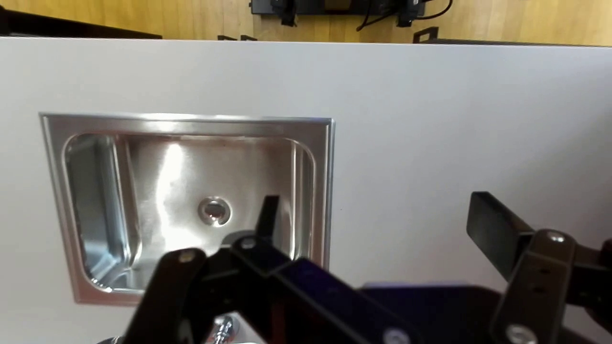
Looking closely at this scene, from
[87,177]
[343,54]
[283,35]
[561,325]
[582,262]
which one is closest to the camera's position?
[561,325]

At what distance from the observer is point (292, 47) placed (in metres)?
0.503

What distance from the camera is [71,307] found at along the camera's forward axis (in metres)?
0.655

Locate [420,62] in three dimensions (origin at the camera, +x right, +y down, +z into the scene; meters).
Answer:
(0.158, -0.157, 0.497)

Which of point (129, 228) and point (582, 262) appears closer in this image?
point (582, 262)

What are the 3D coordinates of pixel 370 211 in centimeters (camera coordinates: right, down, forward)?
(9.9, 6.2, 56.3)

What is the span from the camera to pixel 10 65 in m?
0.549

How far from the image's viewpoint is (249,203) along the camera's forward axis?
626 millimetres

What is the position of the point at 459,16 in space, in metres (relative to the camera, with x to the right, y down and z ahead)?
(0.509, -0.531, 1.186)

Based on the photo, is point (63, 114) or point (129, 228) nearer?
point (63, 114)

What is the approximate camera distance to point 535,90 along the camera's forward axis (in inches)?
19.63

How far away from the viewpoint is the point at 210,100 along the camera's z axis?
20.93 inches

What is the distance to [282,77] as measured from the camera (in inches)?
20.29

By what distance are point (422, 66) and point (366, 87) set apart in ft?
0.274

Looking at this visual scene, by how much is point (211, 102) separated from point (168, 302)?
478 mm

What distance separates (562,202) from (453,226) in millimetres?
166

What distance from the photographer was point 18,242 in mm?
626

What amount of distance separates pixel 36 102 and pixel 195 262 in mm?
620

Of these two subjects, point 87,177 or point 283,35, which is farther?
point 283,35

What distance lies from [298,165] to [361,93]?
0.147 meters

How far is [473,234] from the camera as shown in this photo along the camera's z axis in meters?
0.157

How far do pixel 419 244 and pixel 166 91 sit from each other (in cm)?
46.7

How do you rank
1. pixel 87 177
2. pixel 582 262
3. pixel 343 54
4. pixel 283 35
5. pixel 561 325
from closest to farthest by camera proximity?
pixel 561 325 < pixel 582 262 < pixel 343 54 < pixel 87 177 < pixel 283 35
